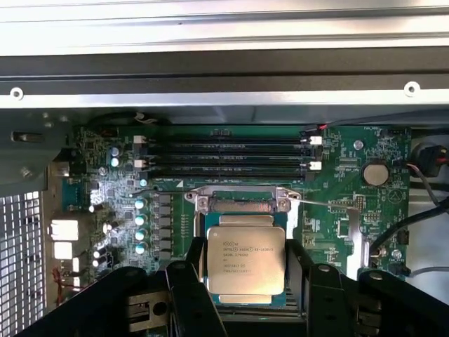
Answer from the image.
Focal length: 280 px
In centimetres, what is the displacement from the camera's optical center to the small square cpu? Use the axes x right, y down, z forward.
(1.1, 3.6, 13.5)
